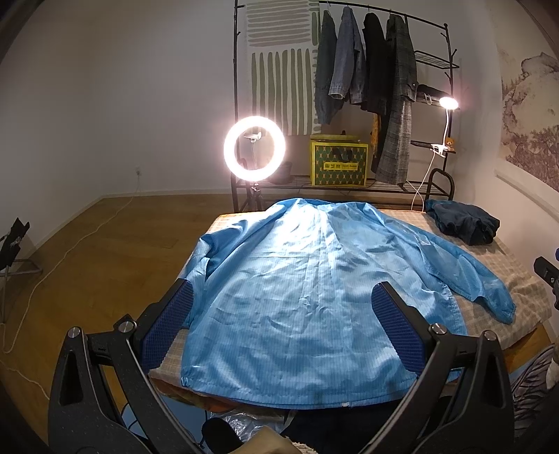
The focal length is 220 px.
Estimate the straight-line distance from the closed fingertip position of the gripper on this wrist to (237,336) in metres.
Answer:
0.305

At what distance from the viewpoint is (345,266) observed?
1.675 feet

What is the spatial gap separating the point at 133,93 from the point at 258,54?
127.6 centimetres

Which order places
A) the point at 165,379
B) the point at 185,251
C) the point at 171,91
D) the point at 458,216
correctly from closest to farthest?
1. the point at 165,379
2. the point at 458,216
3. the point at 185,251
4. the point at 171,91

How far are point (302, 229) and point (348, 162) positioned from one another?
68.1cm

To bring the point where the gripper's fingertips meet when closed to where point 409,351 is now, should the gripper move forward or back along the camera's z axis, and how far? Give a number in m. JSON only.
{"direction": "back", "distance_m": 0.065}

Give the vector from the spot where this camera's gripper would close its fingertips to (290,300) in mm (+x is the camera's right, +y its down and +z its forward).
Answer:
(22, 133, 311)

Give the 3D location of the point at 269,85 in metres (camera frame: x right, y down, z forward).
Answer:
(-0.059, -0.765, 1.038)

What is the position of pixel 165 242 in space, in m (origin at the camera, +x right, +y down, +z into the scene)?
(-0.709, 0.128, 1.190)

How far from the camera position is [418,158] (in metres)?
1.488

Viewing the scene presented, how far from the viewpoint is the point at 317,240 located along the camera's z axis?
617 mm

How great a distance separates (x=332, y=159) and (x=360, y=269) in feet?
2.679

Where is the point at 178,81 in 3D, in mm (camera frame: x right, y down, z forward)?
(-815, -1117, 1309)

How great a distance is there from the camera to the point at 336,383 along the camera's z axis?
26.3 cm

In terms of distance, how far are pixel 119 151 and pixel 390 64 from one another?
2.293 meters

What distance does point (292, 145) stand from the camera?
1.279m

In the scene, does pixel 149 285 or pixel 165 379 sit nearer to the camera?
pixel 165 379

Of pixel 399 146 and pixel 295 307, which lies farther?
pixel 399 146

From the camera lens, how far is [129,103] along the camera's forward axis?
4.550 feet

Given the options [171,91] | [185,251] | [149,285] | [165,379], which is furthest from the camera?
[171,91]

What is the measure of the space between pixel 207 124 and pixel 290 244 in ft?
4.392

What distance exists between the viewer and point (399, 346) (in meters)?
0.074

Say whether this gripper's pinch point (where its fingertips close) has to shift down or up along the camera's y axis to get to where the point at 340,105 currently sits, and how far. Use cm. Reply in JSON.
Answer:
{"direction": "up", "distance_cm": 61.4}

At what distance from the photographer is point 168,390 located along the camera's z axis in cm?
29.0

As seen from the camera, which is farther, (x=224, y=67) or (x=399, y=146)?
(x=224, y=67)

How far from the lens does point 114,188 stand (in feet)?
5.884

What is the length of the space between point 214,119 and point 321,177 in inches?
37.09
